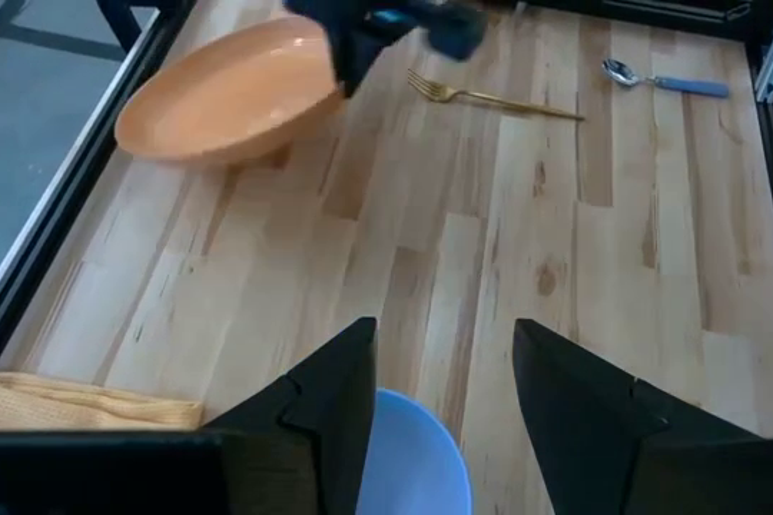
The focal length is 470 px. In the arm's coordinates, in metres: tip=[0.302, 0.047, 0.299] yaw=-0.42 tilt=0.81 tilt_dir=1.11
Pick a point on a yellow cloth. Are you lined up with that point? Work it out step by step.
Yellow cloth: pixel (15, 401)
Where the gripper would land if lowered vertically: (410, 446)
Error right in the image ≈ -0.318 m
Error up in the image ≈ 0.032 m
Image right, in the arm's axes = (cos(yaw), sin(yaw)) = (cos(-0.42), sin(-0.42)) = (0.913, -0.408)
Image up, in the arm's axes = (-sin(yaw), cos(yaw)) = (0.408, 0.913)
Move = error right * image right + error up * image up = -0.318 * (0.913, -0.408) + 0.032 * (0.408, 0.913) = (-0.277, 0.159) m
Target = tip + move = (0.302, 0.047) + (-0.277, 0.159) = (0.025, 0.206) m
Length of the move = sqrt((-0.277)^2 + 0.159^2) = 0.319 m
Lined up (within 0.02 m)? 0.319 >= 0.02, so no
